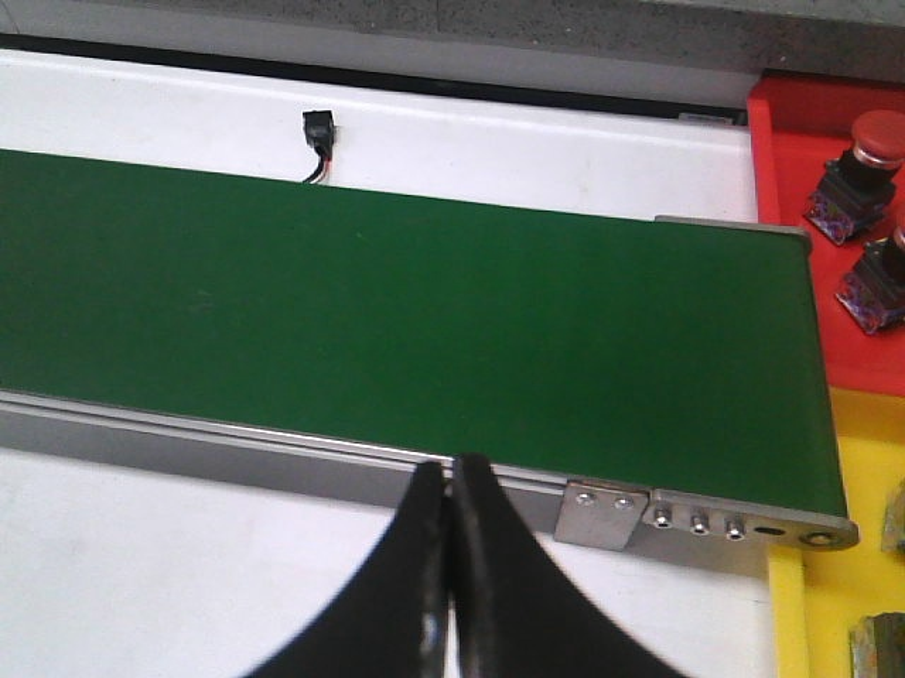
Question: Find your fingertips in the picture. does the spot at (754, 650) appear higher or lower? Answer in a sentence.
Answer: The spot at (754, 650) is lower in the picture.

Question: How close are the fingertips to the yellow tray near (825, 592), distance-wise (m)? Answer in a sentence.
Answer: The gap is 0.281 m.

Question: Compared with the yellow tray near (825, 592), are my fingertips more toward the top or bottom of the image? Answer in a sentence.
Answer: The fingertips are nearer the top of the image than the yellow tray near (825, 592).

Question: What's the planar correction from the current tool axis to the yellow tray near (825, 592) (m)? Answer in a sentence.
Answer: To line the gripper up with the yellow tray near (825, 592) in its own frame, it should move 0.168 m right and 0.157 m down.

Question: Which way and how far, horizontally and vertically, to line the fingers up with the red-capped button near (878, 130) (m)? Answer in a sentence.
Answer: The move is 0.233 m right and 0.034 m up.

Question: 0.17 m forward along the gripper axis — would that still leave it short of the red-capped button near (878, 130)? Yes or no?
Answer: yes

